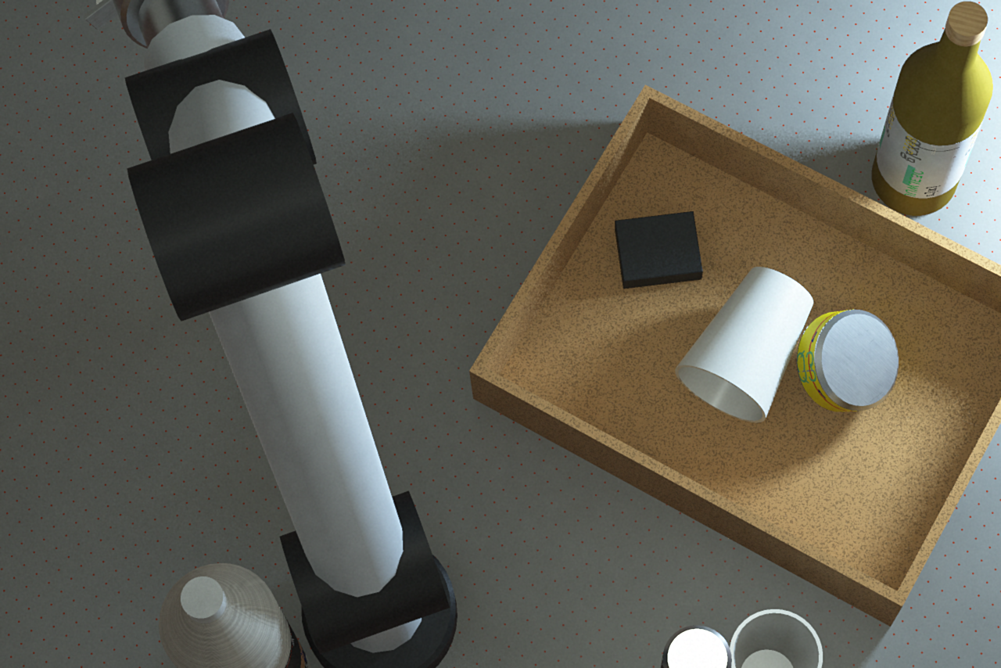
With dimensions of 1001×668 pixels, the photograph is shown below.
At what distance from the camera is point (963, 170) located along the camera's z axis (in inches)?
77.97

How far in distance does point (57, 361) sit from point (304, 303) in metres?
0.639

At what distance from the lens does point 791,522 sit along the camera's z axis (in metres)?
1.939

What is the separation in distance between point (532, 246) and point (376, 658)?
0.395 metres

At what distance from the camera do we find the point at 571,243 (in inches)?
78.62

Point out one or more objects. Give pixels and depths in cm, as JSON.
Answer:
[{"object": "can", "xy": [848, 360], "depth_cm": 192.7}, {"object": "bottle", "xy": [227, 622], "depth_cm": 164.2}]

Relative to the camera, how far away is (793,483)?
1.950 metres

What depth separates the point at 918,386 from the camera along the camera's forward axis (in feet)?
6.480

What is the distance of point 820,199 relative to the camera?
1989 mm

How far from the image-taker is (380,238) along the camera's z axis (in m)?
2.040

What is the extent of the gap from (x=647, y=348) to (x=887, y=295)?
21.4cm

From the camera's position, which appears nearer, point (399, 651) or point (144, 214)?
point (144, 214)

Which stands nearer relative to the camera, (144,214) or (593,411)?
(144,214)

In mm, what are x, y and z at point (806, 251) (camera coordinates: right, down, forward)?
(267, -72, 2020)

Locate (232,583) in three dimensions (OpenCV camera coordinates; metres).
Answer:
(-0.193, 0.179, 1.666)

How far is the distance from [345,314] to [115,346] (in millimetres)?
202

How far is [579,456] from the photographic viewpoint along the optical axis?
1.966 m
